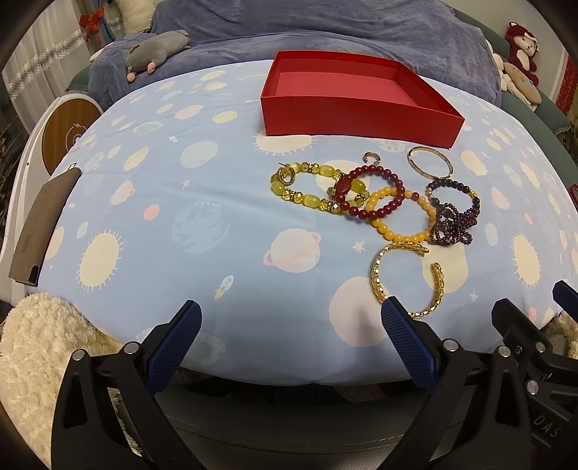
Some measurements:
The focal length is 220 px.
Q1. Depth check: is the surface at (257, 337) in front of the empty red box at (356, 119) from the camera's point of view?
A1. Yes

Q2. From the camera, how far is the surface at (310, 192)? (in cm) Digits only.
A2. 18.8

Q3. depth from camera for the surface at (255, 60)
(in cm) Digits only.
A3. 70.3

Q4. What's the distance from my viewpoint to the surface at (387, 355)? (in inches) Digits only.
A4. 4.6

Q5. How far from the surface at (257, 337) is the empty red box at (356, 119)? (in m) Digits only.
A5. 0.222

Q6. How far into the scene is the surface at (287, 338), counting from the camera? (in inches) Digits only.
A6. 5.0

